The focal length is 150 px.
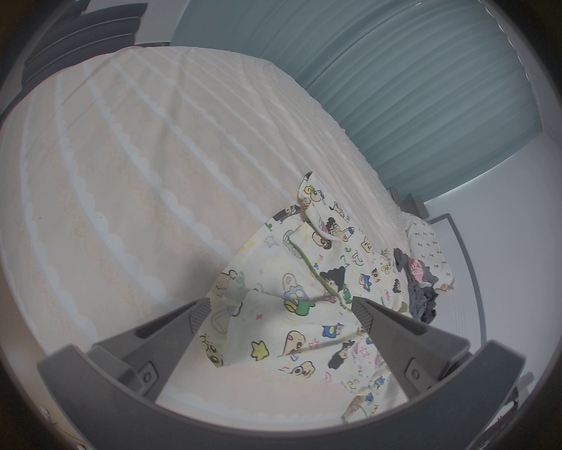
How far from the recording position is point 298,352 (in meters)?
0.159

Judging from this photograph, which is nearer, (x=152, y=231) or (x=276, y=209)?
(x=152, y=231)

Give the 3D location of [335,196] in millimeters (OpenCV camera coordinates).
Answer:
(148, -76, 390)

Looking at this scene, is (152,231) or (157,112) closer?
(152,231)

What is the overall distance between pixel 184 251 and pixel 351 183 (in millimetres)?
563

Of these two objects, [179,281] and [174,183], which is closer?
[179,281]

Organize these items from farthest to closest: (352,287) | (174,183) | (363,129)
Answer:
(363,129)
(352,287)
(174,183)

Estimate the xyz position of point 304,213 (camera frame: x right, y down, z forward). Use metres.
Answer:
(0.045, -0.022, 0.276)

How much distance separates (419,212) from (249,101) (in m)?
1.711

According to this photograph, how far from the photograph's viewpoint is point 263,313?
0.470 ft

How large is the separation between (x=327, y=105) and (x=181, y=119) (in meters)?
1.332

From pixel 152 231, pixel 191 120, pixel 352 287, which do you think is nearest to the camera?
pixel 152 231

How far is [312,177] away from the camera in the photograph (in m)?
0.339

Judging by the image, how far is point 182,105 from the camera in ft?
0.661

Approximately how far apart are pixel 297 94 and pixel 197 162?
81.2 cm

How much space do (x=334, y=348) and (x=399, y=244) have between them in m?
0.775

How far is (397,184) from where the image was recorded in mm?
1381

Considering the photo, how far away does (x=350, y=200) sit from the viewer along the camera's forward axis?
0.454m

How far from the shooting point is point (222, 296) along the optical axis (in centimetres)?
14.2

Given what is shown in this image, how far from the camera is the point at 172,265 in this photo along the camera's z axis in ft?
0.423

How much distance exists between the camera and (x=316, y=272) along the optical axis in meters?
0.232

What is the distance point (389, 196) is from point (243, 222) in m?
1.320

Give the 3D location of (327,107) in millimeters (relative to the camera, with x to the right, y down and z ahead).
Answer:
(406, -1003, 1069)
